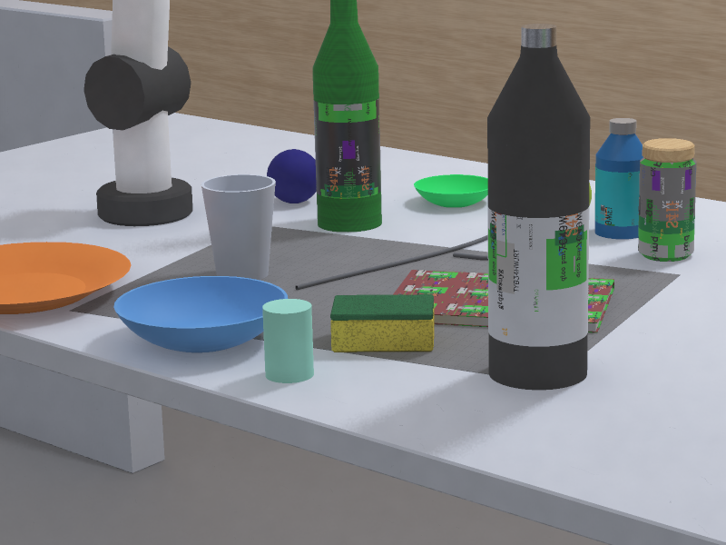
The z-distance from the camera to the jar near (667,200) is 1.92 m.
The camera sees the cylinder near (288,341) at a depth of 1.60 m.
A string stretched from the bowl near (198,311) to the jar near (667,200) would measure 0.52 m.
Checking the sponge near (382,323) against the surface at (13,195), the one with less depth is the sponge near (382,323).
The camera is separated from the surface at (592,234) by 2.06 m.
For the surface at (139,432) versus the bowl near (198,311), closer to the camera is the bowl near (198,311).
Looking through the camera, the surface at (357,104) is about 2.06 m away.
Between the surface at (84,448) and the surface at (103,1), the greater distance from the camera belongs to the surface at (103,1).
